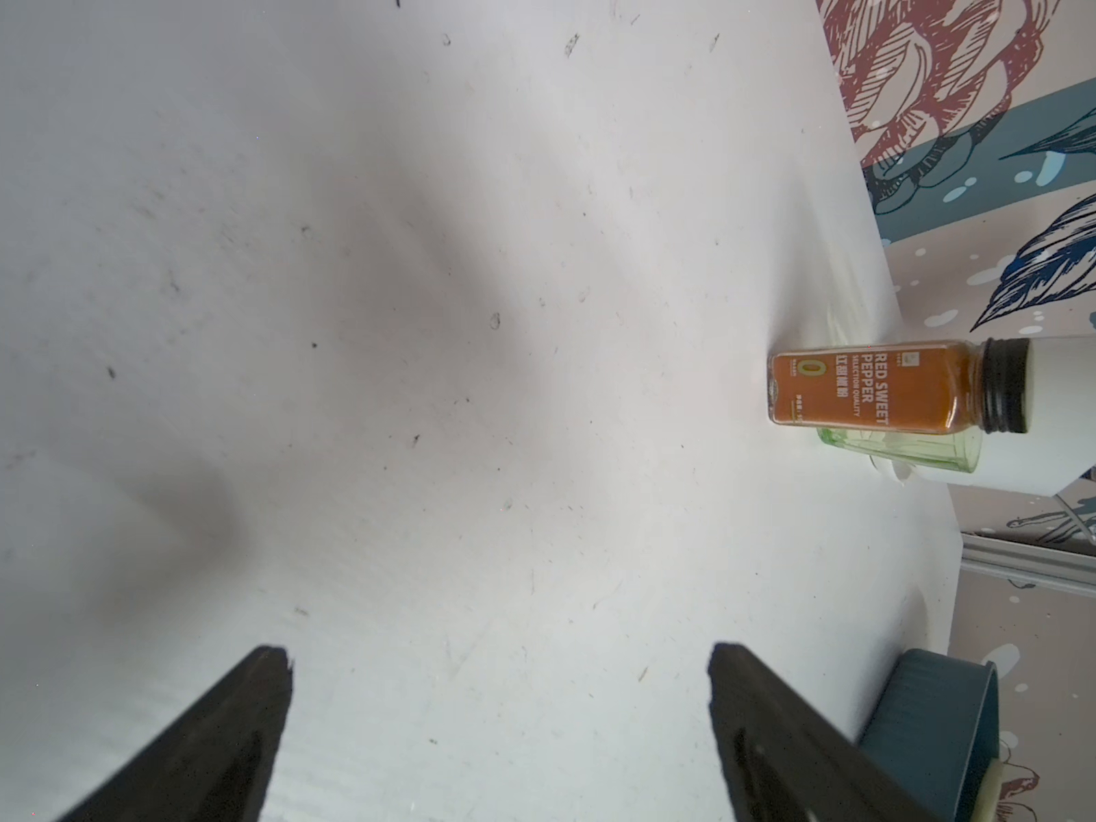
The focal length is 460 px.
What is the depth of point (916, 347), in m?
0.23
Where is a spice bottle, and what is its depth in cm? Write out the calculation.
Pixel: (913, 386)
Opposite edges: (898, 344), (900, 432)
Span in pixels = sqrt((900 - 898)^2 + (432 - 344)^2) = 88 px
Real span: about 4.3 cm
Depth = focal length * real span / span in pixels = 460 * 4.3 / 88 = 22.5 cm
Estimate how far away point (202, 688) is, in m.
0.11
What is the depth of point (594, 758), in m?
0.19
